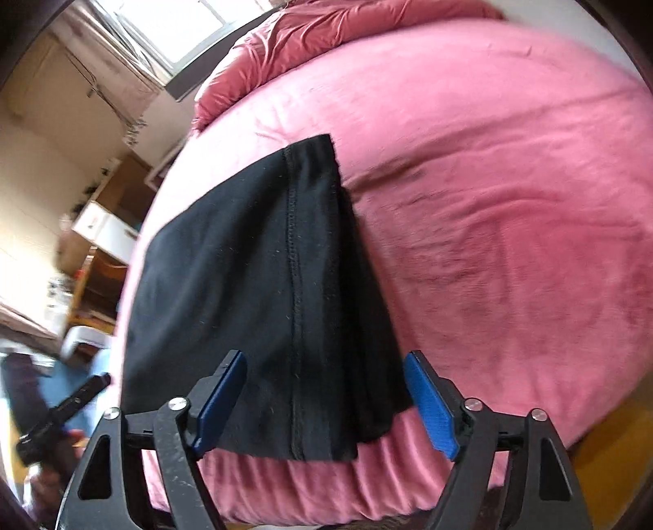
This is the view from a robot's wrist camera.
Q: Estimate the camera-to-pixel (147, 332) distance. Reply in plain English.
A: The depth is 19.5 centimeters.
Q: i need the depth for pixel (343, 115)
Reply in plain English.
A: About 30.0 centimeters from the camera.
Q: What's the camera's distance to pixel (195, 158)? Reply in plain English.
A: Approximately 60.6 centimeters.
